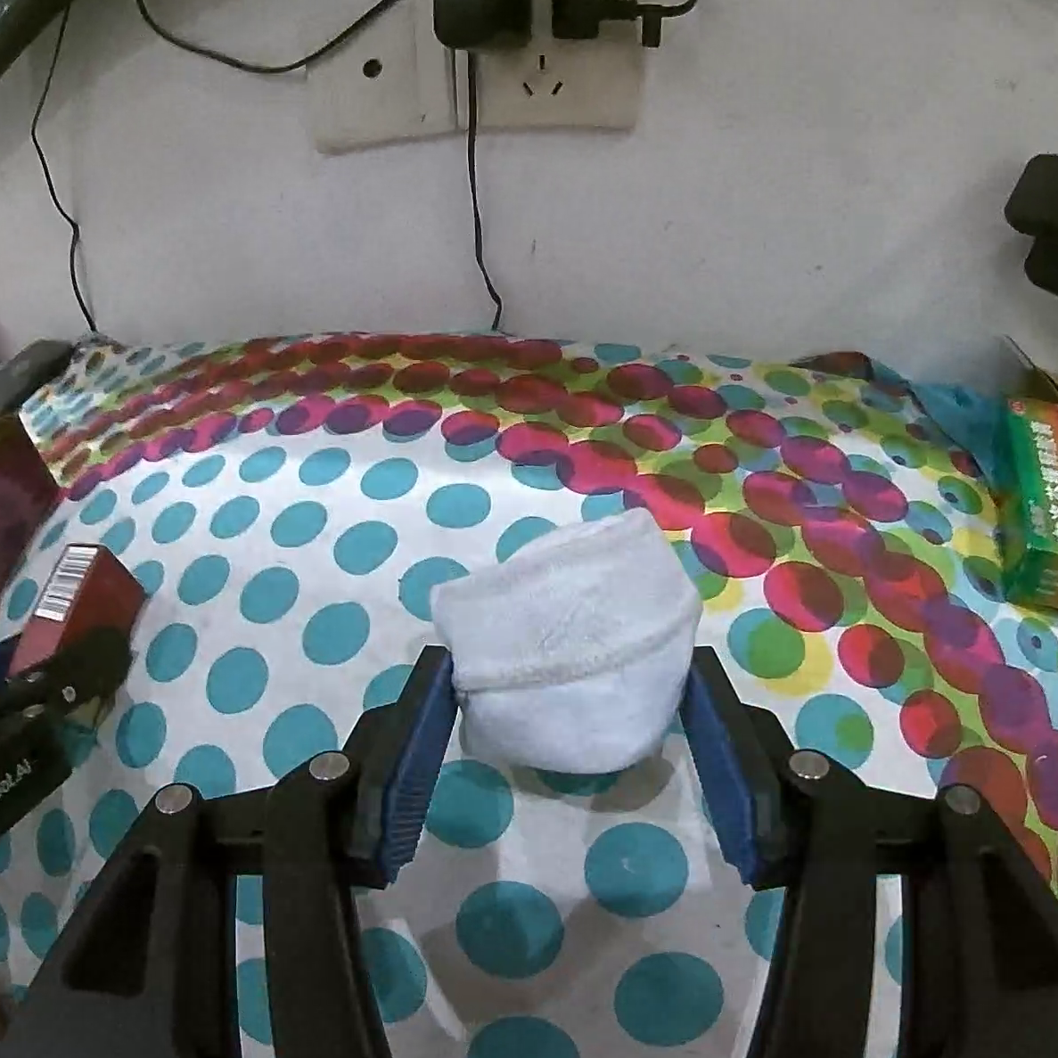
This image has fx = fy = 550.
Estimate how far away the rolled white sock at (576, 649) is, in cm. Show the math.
True size ≈ 5.2 cm
Opposite edges: (546, 534), (609, 773)
Size in pixels = sqrt((609 - 546)^2 + (773 - 534)^2) = 247 px
Distance = focal length * true size / size in pixels = 550 * 5.2 / 247 = 11.6 cm
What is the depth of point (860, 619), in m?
0.156
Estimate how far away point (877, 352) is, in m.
0.257
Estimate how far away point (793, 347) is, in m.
0.268
